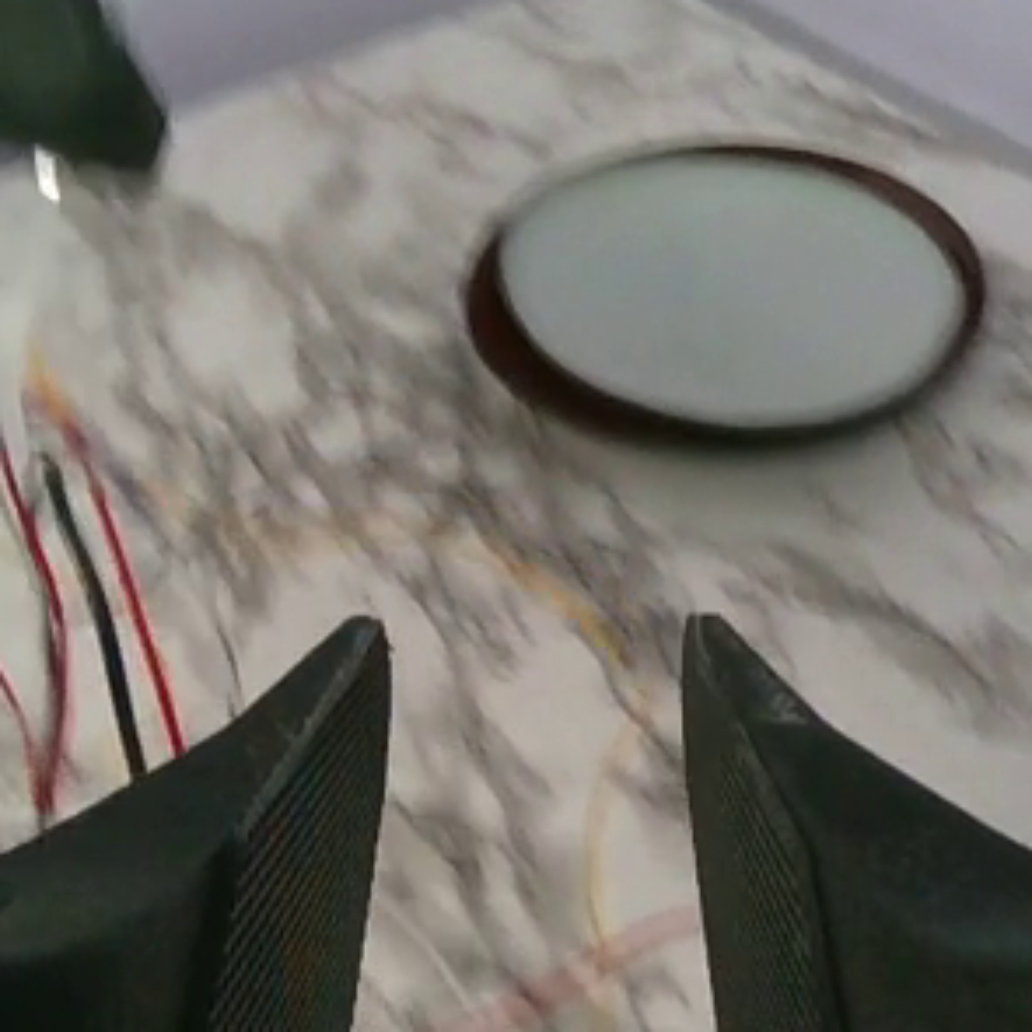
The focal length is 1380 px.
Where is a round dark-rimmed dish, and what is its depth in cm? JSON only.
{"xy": [736, 285], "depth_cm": 54.4}
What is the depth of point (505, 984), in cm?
36.5
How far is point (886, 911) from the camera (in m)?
0.07
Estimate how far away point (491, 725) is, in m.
0.43
